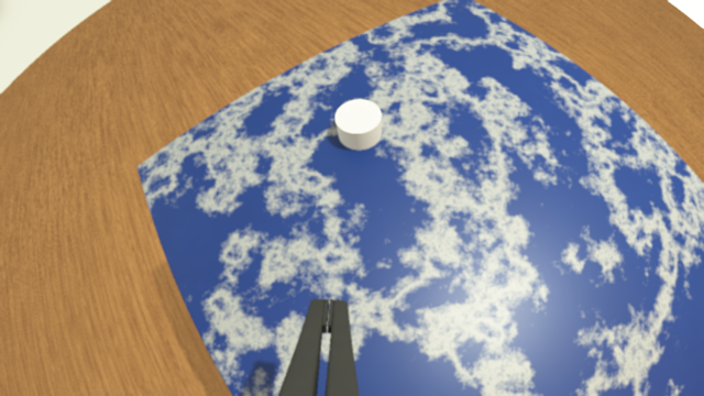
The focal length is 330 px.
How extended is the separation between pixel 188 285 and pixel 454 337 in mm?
272

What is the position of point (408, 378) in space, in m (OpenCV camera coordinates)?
(0.049, 0.158, 0.256)

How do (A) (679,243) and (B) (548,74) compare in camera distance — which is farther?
(B) (548,74)

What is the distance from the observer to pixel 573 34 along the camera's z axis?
5.198ft

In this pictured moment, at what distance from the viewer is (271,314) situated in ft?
0.967

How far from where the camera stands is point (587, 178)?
1.082ft

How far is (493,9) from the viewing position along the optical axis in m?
1.726

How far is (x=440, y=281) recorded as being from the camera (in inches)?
11.65

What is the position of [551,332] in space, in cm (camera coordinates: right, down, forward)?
(19.0, 12.9, 25.7)

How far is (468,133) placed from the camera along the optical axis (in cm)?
37.5

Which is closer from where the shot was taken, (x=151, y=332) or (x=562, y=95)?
(x=562, y=95)

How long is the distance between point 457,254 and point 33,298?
1924 mm

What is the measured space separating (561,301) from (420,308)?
0.476 feet

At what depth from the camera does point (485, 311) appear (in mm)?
276

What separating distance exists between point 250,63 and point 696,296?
1896 mm

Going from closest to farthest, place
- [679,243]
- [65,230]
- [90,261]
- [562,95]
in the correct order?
[679,243] < [562,95] < [90,261] < [65,230]

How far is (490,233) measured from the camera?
1.026 ft

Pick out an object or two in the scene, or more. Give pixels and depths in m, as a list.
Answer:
- cap (359, 124): 0.355 m
